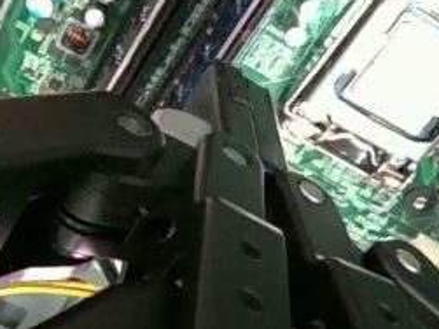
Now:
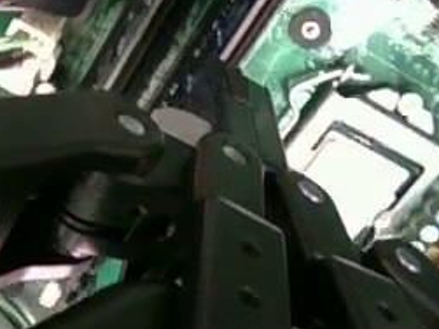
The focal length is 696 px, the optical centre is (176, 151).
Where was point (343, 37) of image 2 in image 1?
out of view
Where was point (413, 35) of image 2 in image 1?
out of view
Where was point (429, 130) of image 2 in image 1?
out of view
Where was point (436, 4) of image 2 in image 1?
out of view
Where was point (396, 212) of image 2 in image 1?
out of view
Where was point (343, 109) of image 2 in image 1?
out of view
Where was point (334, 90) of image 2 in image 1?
out of view
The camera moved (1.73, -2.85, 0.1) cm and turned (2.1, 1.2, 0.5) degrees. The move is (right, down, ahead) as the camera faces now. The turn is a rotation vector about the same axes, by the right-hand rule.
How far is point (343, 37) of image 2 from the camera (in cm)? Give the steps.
In image 1: out of view, so can't triangulate
Depth: about 19.8 cm
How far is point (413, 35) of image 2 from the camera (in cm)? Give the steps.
In image 1: out of view, so can't triangulate
Depth: about 19.7 cm
